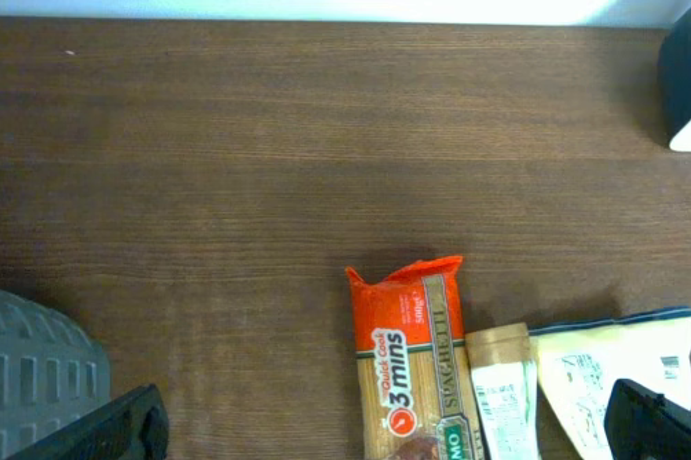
Horizontal alignment with the packet at pixel (423,442) requires moving which way, left or right?
[1] left [2] right
[2]
how far is the hand from the gray slotted basket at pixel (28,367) at the finger tips
[1] 12cm [2] 24cm
[2]
In the approach direction, what's the distance between the fingertips and the packet at pixel (423,442)?
[1] 30cm [2] 21cm [3] 15cm [4] 11cm
[3]
